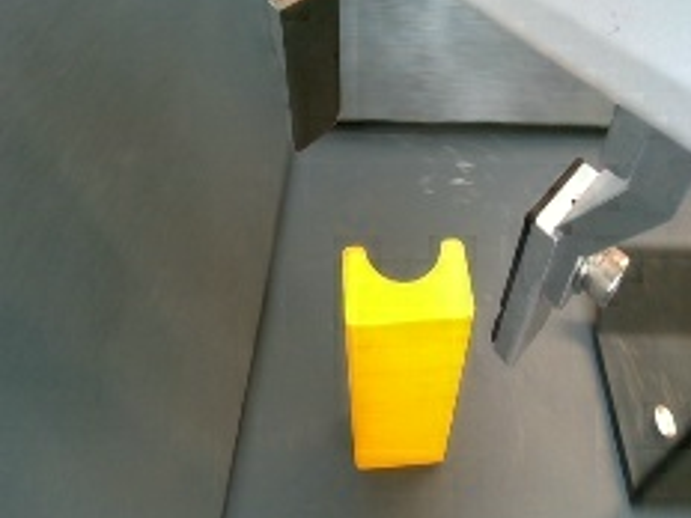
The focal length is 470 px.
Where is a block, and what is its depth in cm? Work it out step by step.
Position in the image: (406, 343)
Endpoints: (350, 358), (466, 350)
Size in the image = sqrt((466 - 350)^2 + (358 - 350)^2) = 116 px
Physical size ≈ 4.5 cm
Depth = focal length * physical size / size in the image = 470 * 4.5 / 116 = 18.2 cm
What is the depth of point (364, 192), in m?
0.344
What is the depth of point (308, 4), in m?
0.117
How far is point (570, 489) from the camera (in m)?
0.243
